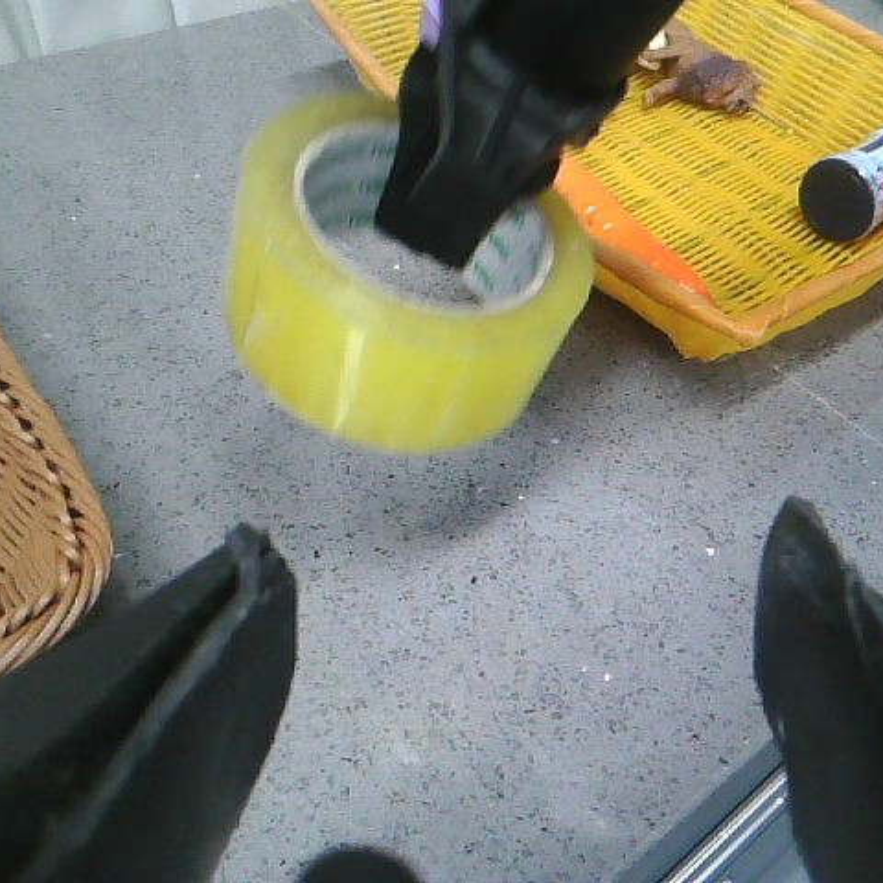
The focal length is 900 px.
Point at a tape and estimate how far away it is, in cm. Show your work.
Pixel: (394, 368)
Opposite edges: (236, 200), (545, 370)
Span in the image = √((545 - 236)² + (370 - 200)²) = 353 px
Actual span ≈ 10.4 cm
Depth = focal length · actual span / span in the image = 900 · 10.4 / 353 = 26.5 cm
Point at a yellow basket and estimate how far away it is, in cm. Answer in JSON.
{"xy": [710, 179], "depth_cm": 55.1}
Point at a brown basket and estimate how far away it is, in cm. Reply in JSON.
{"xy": [32, 523], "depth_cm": 29.2}
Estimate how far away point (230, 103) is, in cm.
59.4
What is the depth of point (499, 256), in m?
0.33
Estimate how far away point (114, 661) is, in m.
0.08
